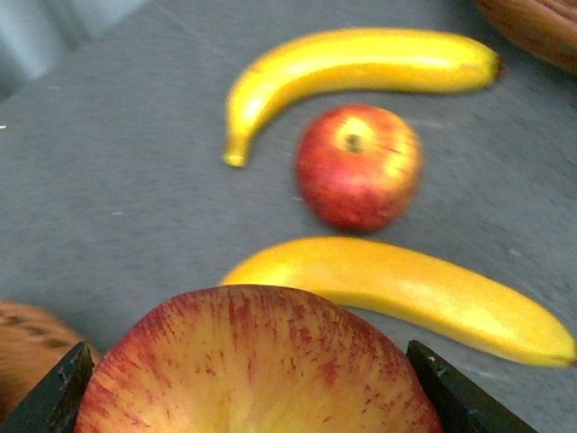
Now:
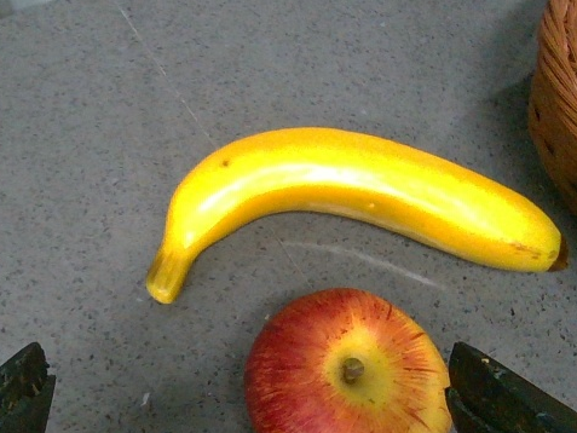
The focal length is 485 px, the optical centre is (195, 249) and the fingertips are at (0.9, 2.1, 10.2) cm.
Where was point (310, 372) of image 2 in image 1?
[326, 145]
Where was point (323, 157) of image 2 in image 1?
[321, 50]
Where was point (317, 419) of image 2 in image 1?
[335, 166]
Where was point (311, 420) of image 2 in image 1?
[332, 168]
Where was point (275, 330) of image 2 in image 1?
[304, 136]
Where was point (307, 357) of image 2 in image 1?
[323, 139]
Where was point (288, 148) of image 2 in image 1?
[297, 51]
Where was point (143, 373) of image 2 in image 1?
[233, 210]
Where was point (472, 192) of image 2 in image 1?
[424, 42]
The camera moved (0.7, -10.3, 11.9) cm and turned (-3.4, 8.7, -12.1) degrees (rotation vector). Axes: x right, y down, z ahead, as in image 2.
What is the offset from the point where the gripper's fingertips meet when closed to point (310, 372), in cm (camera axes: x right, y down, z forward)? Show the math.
Same point in image 1: (326, 145)
Lens distortion: small
Without the rotation = (326, 145) rotated by (3.4, -8.7, 12.1) degrees = (272, 140)
Parallax in y = 140 - 372 = -232 px
Pixels from centre = 140 - 249 = -109 px
Depth = (focal length * move down - pixels from centre * move ahead) / parallax = (485 * (-10.3) - (-109) * 11.9) / (-232) = (-4995.5 - (-1297.1)) / (-232) = -3698.4 / (-232) = 15.9 cm
Right of the camera = (x - centre x) * depth / focal length = (310 - 195) * 15.9 / 485 = 3.8 cm
Down from the camera = (y - centre y) * depth / focal length = (372 - 249) * 15.9 / 485 = 4.0 cm
Offset = (right, down, depth) - fingertips = (3.8, 4.0, 15.9) - (0.9, 2.1, 10.2) = (2.9, 1.9, 5.7) cm
If I closed now, would that point be between the fingertips? no
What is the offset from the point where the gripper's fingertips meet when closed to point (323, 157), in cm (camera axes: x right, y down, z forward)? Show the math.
Same point in image 1: (321, 50)
Lens distortion: small
Without the rotation = (321, 50) rotated by (3.4, -8.7, 12.1) degrees = (289, 46)
Parallax in y = 46 - 157 = -111 px
Pixels from centre = 46 - 249 = -203 px
Depth = (focal length * move down - pixels from centre * move ahead) / parallax = (485 * (-10.3) - (-203) * 11.9) / (-111) = (-4995.5 - (-2415.7)) / (-111) = -2579.8 / (-111) = 23.2 cm
Right of the camera = (x - centre x) * depth / focal length = (323 - 195) * 23.2 / 485 = 6.1 cm
Down from the camera = (y - centre y) * depth / focal length = (157 - 249) * 23.2 / 485 = -4.4 cm
Offset = (right, down, depth) - fingertips = (6.1, -4.4, 23.2) - (0.9, 2.1, 10.2) = (5.2, -6.5, 13.0) cm
If I closed now, would that point be between the fingertips? no
